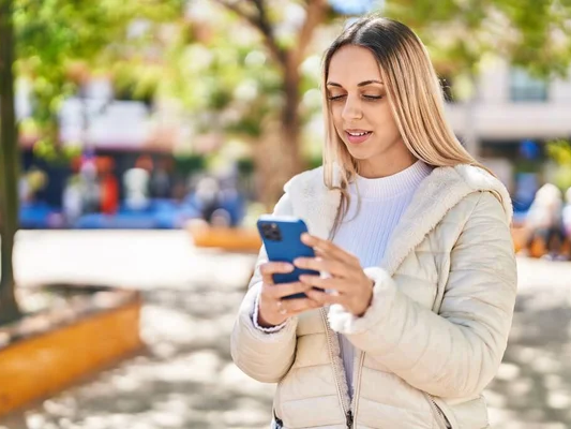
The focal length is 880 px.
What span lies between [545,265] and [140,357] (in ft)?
33.9

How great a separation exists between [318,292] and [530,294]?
11.1 metres

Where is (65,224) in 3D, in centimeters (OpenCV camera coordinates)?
(-702, 33, 2832)

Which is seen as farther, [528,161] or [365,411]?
[528,161]

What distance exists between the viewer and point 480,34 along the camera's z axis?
50.2 ft

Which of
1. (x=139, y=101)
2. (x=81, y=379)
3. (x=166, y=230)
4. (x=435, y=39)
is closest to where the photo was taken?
(x=81, y=379)

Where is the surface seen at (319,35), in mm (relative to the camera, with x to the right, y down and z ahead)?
(748, -3892, 19258)

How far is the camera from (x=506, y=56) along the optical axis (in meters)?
14.9

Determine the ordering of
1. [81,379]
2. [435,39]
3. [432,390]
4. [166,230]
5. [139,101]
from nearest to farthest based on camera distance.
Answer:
[432,390] < [81,379] < [435,39] < [166,230] < [139,101]

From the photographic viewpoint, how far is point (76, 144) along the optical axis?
10.4 meters

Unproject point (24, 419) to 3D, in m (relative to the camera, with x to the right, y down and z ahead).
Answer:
(-1.77, 1.39, 5.99)

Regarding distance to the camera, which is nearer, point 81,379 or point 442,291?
point 442,291

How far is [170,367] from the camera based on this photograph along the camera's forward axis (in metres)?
7.73

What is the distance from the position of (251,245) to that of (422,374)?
1796 cm

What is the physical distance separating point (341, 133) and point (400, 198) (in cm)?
22

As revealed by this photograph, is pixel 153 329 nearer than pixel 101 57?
Yes

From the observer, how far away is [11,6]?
8014 mm

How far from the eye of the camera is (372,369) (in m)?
2.00

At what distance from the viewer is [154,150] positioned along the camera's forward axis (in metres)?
35.4

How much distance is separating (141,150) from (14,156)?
27.0 m

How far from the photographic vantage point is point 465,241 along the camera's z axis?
79.2 inches

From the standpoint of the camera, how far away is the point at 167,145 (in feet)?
113

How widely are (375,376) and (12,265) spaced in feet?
23.1
